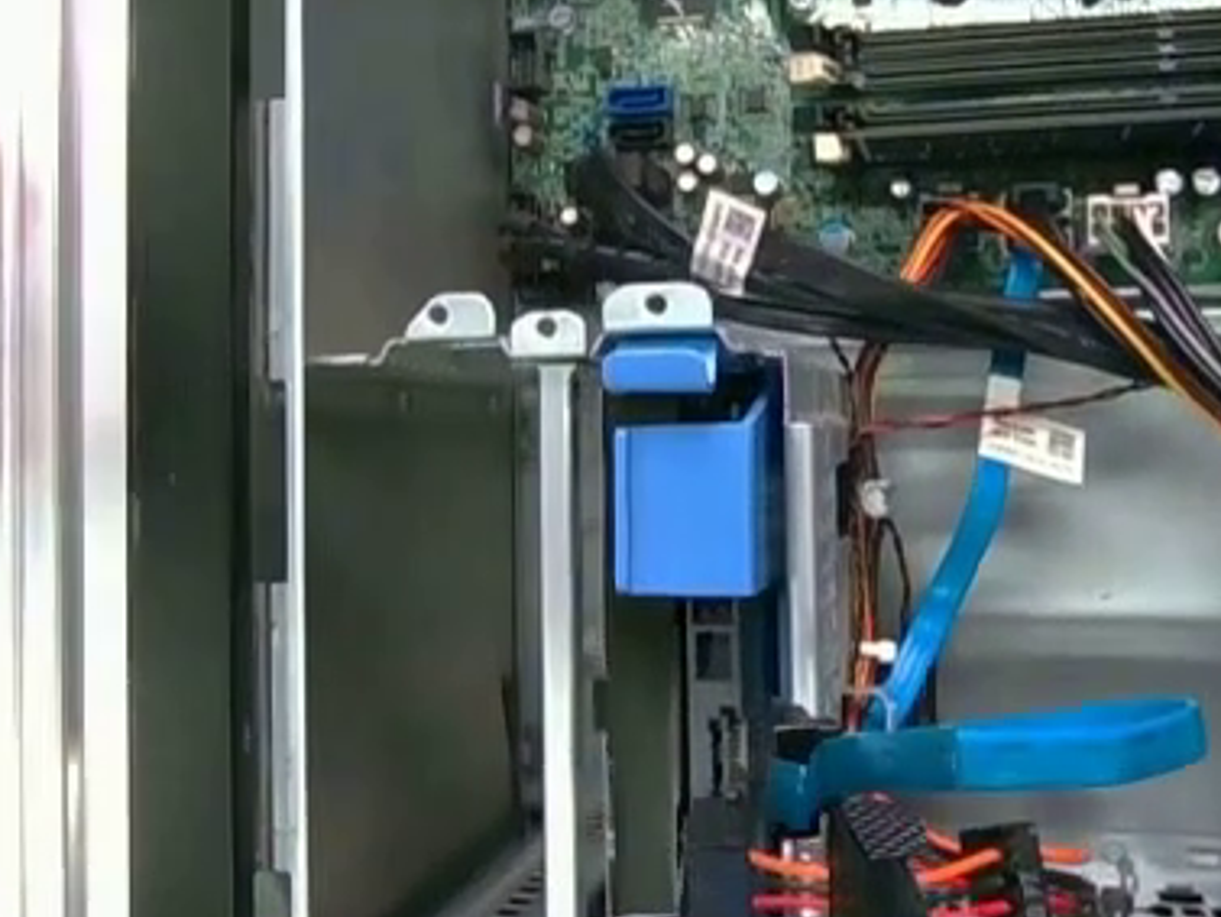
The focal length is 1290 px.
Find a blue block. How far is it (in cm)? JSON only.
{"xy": [694, 487], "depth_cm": 19.9}
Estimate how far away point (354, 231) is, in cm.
24.4
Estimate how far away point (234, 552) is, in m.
0.198
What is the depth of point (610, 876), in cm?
20.4
